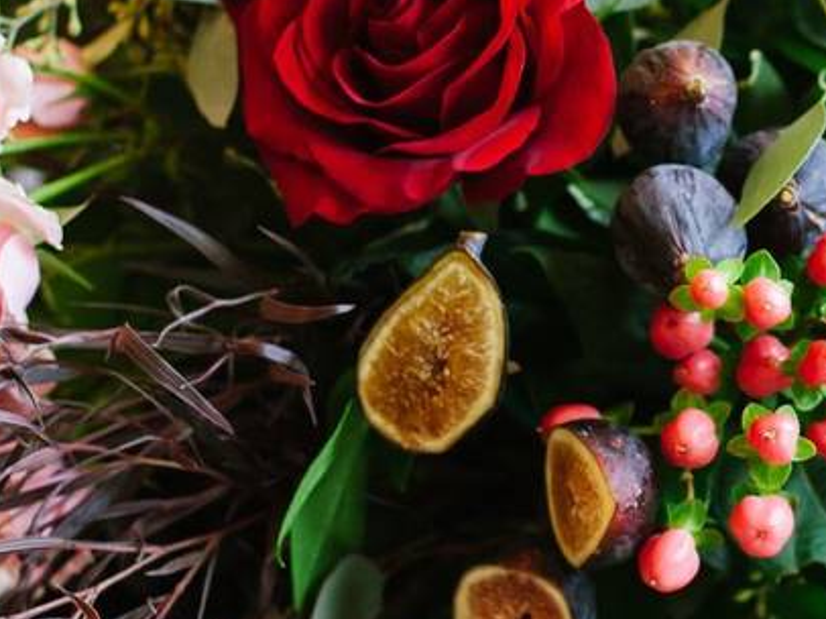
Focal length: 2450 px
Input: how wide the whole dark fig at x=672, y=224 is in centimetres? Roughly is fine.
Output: 3 cm
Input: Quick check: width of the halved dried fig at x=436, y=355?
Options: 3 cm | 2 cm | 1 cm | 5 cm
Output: 3 cm
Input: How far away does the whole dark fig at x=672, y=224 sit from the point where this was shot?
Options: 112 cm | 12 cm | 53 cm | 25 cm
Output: 53 cm
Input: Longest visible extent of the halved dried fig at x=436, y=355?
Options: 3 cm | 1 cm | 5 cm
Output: 5 cm
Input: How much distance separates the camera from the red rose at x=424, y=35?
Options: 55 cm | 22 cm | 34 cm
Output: 55 cm
